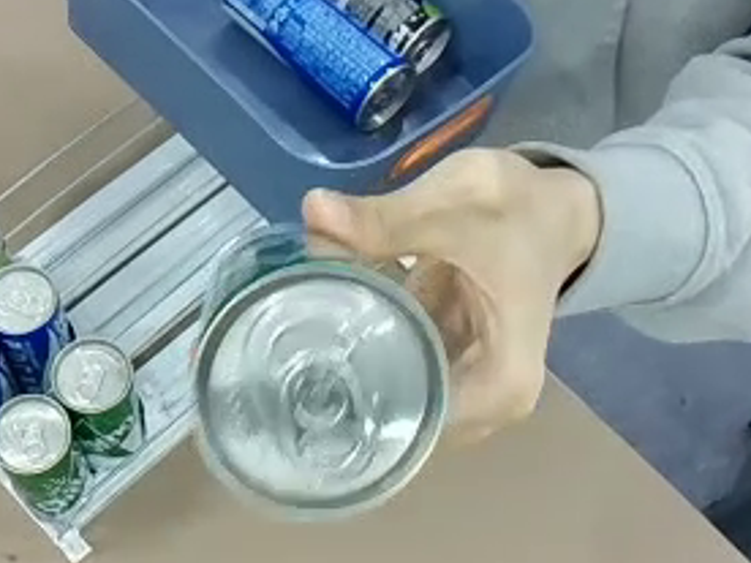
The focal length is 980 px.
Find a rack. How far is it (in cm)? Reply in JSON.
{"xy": [129, 237], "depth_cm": 80.3}
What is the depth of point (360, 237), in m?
0.318
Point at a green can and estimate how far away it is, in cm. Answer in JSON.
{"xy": [88, 373], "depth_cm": 61.1}
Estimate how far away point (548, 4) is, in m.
0.604
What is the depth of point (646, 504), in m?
0.735
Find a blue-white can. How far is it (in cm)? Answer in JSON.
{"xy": [287, 14], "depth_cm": 58.1}
